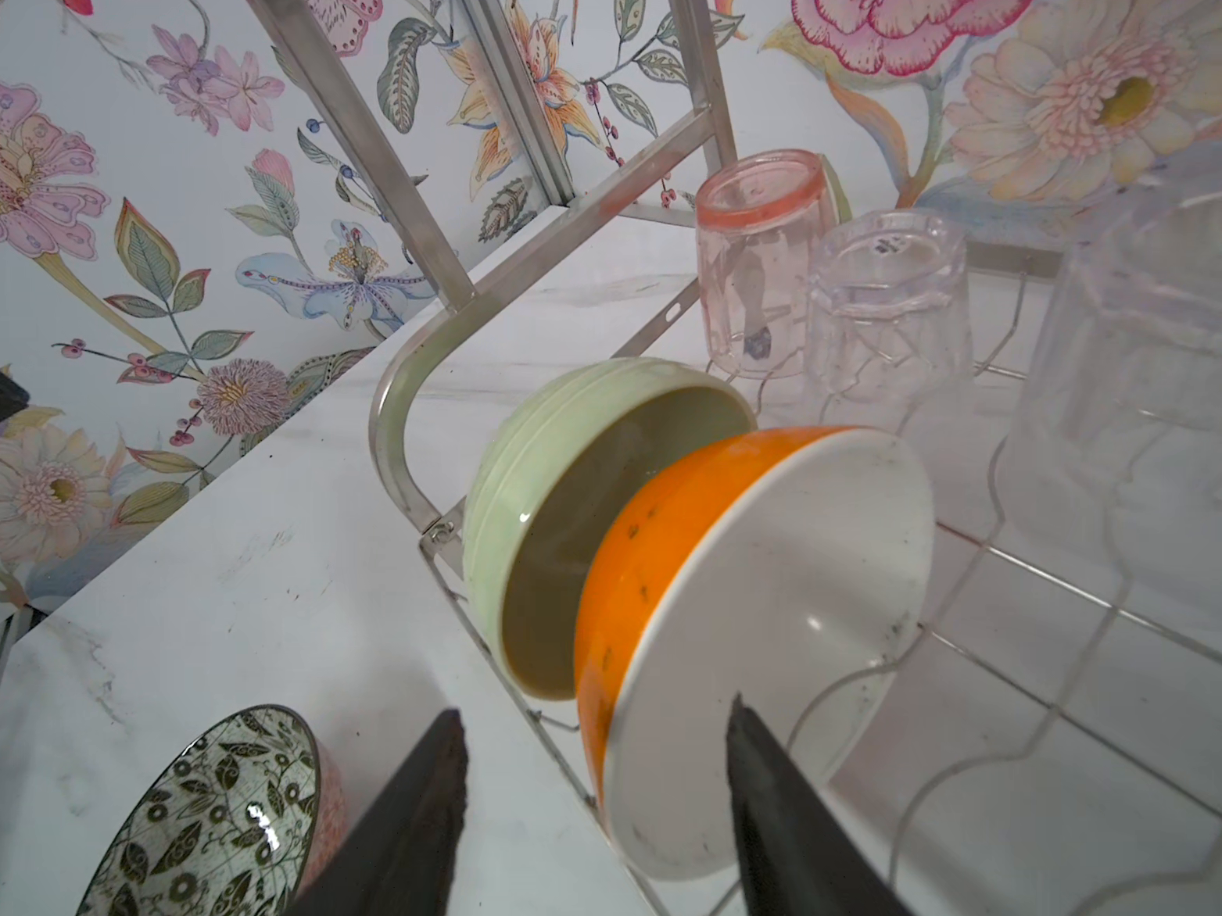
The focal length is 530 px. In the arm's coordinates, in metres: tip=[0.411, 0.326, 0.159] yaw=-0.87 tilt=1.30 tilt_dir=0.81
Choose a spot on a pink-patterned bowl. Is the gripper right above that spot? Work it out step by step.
Pink-patterned bowl: pixel (232, 833)
Spot straight below the gripper: (613, 762)
Offset right in the image ~ -0.239 m
Offset up in the image ~ 0.029 m (measured in the arm's xy plane; from this camera angle, the point appears below the landing spot)
Image right, in the arm's axes = (cos(yaw), sin(yaw)) = (cos(-0.87), sin(-0.87)) = (0.645, -0.764)
Image up, in the arm's axes = (-sin(yaw), cos(yaw)) = (0.764, 0.645)
Move = offset right * image right + offset up * image up = -0.239 * (0.645, -0.764) + 0.029 * (0.764, 0.645) = (-0.132, 0.201) m
New position = tip + move = (0.411, 0.326) + (-0.132, 0.201) = (0.279, 0.527) m
Distance to move = sqrt((-0.132)**2 + 0.201**2) = 0.240 m
Lined up (within 0.02 m)? 0.240 >= 0.02, so no
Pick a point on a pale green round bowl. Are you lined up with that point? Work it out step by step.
Pale green round bowl: pixel (623, 416)
Spot straight below the gripper: (613, 762)
Offset right in the image ~ 0.012 m
Offset up in the image ~ 0.072 m
Image right, in the arm's axes = (cos(yaw), sin(yaw)) = (cos(-0.87), sin(-0.87)) = (0.645, -0.764)
Image up, in the arm's axes = (-sin(yaw), cos(yaw)) = (0.764, 0.645)
Move = offset right * image right + offset up * image up = 0.012 * (0.645, -0.764) + 0.072 * (0.764, 0.645) = (0.063, 0.037) m
New position = tip + move = (0.411, 0.326) + (0.063, 0.037) = (0.474, 0.363) m
Distance to move = sqrt(0.063**2 + 0.037**2) = 0.073 m
Lined up (within 0.02 m)? 0.073 >= 0.02, so no
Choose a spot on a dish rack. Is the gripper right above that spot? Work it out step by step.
Dish rack: pixel (1098, 764)
Spot straight below the gripper: (613, 762)
Offset right in the image ~ 0.123 m
Offset up in the image ~ 0.020 m
Image right, in the arm's axes = (cos(yaw), sin(yaw)) = (cos(-0.87), sin(-0.87)) = (0.645, -0.764)
Image up, in the arm's axes = (-sin(yaw), cos(yaw)) = (0.764, 0.645)
Move = offset right * image right + offset up * image up = 0.123 * (0.645, -0.764) + 0.020 * (0.764, 0.645) = (0.095, -0.081) m
New position = tip + move = (0.411, 0.326) + (0.095, -0.081) = (0.506, 0.245) m
Distance to move = sqrt(0.095**2 + (-0.081)**2) = 0.125 m
Lined up (within 0.02 m)? 0.125 >= 0.02, so no
